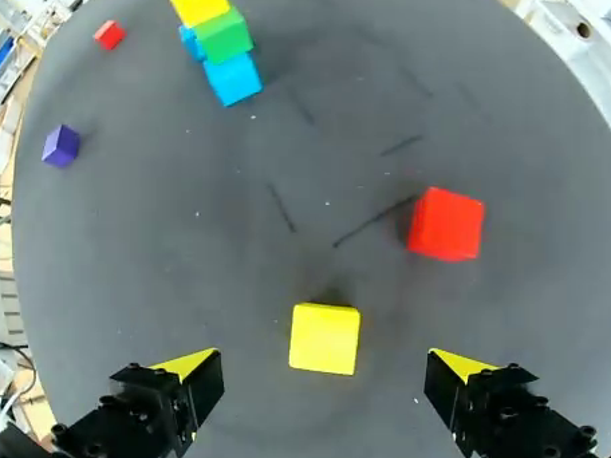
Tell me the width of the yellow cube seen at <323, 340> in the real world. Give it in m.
0.030 metres, roughly.
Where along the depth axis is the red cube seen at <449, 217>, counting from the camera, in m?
It's about 0.131 metres away.
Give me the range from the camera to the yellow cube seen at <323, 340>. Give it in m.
Roughly 0.125 metres.
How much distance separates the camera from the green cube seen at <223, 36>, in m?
About 0.126 metres.
